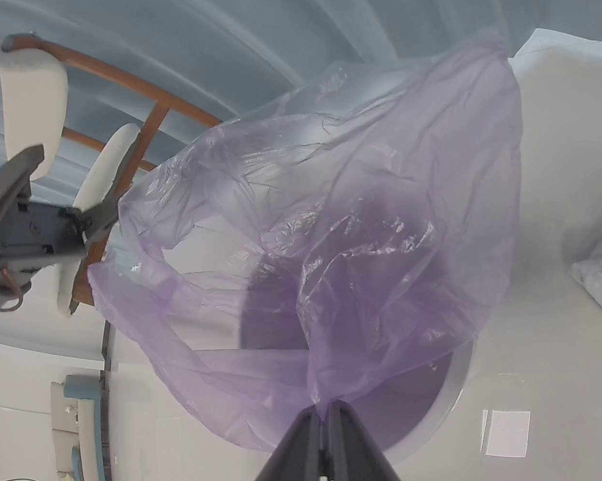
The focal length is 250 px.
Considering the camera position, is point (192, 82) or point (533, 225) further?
point (192, 82)

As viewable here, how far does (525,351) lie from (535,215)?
0.19 m

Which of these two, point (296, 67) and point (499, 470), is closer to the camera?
point (499, 470)

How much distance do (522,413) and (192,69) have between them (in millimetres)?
831

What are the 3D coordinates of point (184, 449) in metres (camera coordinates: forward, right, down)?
(0.613, -0.414, 0.665)

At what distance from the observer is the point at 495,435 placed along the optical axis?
0.20m

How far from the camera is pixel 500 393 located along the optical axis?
0.22 meters

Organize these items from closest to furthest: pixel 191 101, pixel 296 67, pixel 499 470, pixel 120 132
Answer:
pixel 499 470
pixel 120 132
pixel 296 67
pixel 191 101

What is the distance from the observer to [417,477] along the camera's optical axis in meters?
0.23

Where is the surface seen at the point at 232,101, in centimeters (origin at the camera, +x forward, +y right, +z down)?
(55.8, -16.4, -33.0)

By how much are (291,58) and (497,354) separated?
0.62 metres

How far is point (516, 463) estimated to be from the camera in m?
0.16

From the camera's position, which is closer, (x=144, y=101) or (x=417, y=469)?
(x=417, y=469)

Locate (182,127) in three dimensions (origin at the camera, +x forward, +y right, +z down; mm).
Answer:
(641, -326, -315)

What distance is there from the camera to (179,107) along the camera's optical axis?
44.4 cm

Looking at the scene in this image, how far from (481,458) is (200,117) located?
738 millimetres

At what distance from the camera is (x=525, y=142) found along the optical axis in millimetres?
296

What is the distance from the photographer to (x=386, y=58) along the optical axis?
0.45 m

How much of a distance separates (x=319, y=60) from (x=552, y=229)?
0.52 metres

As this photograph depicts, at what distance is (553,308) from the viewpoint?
0.21 meters

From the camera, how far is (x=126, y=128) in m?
0.39

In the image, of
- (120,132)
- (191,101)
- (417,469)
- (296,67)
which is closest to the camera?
(417,469)

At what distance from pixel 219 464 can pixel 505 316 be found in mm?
800
